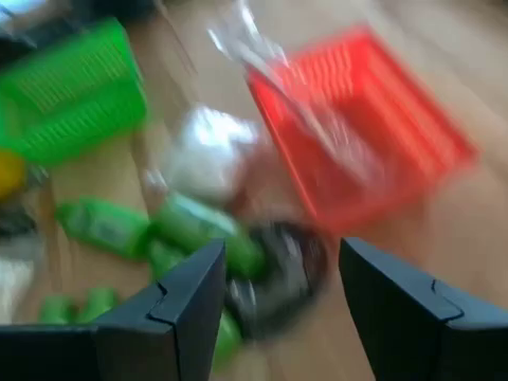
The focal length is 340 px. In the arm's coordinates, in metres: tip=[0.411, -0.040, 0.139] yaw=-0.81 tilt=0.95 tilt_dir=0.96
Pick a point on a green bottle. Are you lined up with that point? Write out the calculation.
Green bottle: at (98, 222)
Spot straight below the gripper: (327, 329)
Offset right in the image ≈ -0.174 m
Offset up in the image ≈ 0.084 m
Image right, in the arm's axes = (cos(yaw), sin(yaw)) = (cos(-0.81), sin(-0.81)) = (0.689, -0.724)
Image up, in the arm's axes = (-sin(yaw), cos(yaw)) = (0.724, 0.689)
Move = offset right · image right + offset up · image up = -0.174 · (0.689, -0.724) + 0.084 · (0.724, 0.689) = (-0.059, 0.184) m
Goal = tip + move = (0.411, -0.040) + (-0.059, 0.184) = (0.352, 0.144) m
Distance to move = √((-0.059)² + 0.184²) = 0.193 m
Lined up (within 0.02 m)? 0.193 ≥ 0.02, so no
